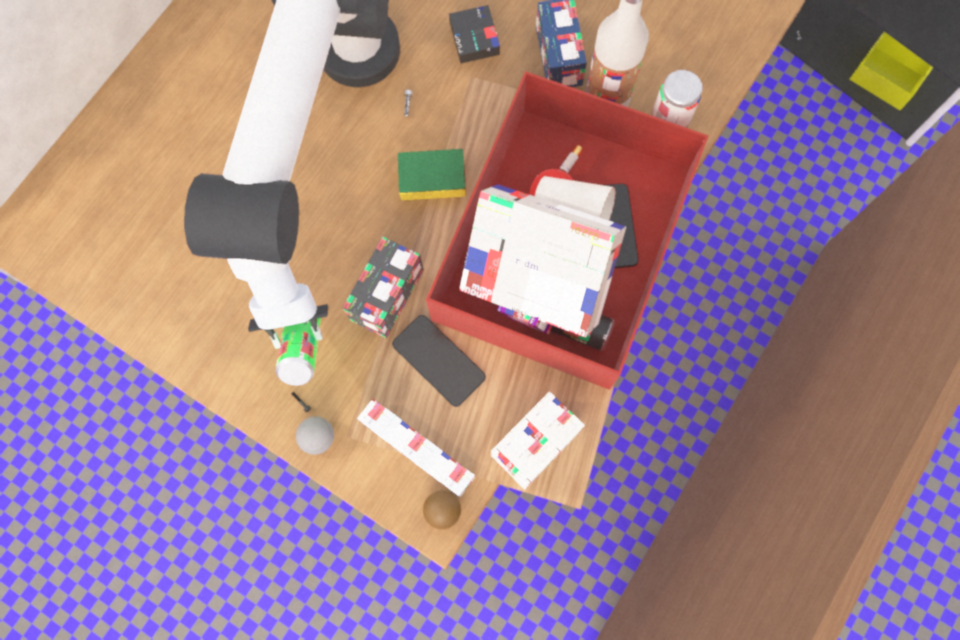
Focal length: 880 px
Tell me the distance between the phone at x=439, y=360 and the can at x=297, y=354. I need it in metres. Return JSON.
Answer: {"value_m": 0.24}
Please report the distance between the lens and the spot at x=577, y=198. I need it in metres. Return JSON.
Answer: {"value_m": 1.29}
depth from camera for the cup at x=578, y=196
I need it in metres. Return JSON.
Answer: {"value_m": 1.29}
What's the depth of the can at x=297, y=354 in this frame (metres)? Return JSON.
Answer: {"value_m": 1.23}
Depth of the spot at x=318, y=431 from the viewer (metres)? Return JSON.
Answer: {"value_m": 1.30}
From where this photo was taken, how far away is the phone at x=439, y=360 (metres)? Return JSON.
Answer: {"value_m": 1.37}
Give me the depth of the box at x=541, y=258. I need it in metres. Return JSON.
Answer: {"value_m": 1.23}
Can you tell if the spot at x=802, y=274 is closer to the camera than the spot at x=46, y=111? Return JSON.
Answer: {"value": false}
